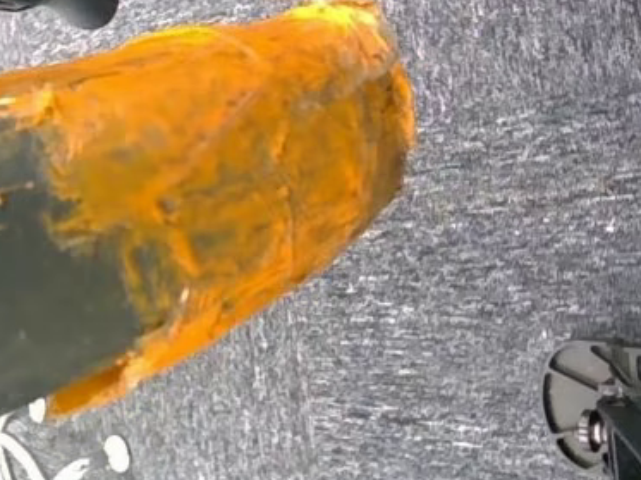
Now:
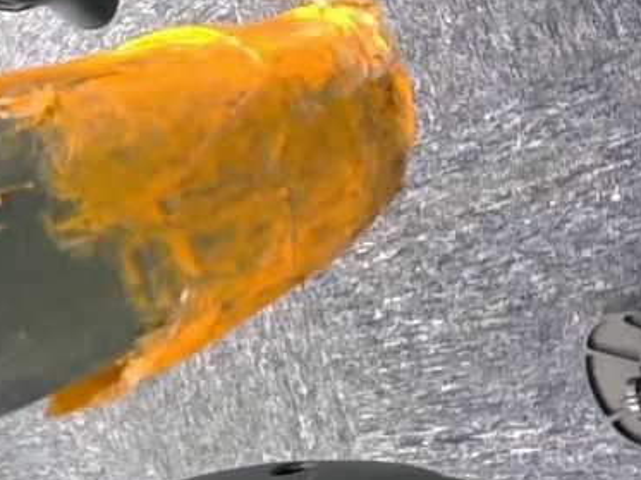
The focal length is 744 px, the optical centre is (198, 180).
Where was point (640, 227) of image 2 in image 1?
[626, 263]
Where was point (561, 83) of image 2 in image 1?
[581, 103]
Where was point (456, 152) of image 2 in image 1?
[461, 148]
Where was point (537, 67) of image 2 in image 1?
[560, 82]
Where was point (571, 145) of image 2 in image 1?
[577, 167]
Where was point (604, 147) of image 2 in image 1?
[610, 176]
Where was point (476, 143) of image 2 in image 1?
[483, 145]
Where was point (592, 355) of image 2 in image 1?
[551, 374]
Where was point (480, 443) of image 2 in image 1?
[425, 428]
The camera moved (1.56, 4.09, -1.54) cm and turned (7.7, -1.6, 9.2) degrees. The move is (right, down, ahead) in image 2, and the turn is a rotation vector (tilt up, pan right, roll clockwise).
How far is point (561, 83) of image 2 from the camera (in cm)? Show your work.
In image 1: (581, 103)
Lens distortion: small
With the camera's turn undone = (581, 103) rotated by (-7.7, 1.6, -9.2) degrees = (594, 140)
Disparity in y = 140 - 83 = 57 px
Pixels from centre = 140 - 180 = -40 px
Depth = (focal length * move down - pixels from centre * move ahead) / disparity = (744 * 4.09 - (-40) * (-1.54)) / 57 = (3042.96 - 61.6) / 57 = 2981.36 / 57 = 52.3 cm
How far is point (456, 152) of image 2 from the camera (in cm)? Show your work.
In image 1: (461, 148)
Lens distortion: small
With the camera's turn undone = (461, 148) rotated by (-7.7, 1.6, -9.2) degrees = (484, 204)
Disparity in y = 204 - 152 = 52 px
Pixels from centre = 204 - 180 = 24 px
Depth = (focal length * move down - pixels from centre * move ahead) / disparity = (744 * 4.09 - 24 * (-1.54)) / 52 = (3042.96 - (-36.96)) / 52 = 3079.92 / 52 = 59.2 cm
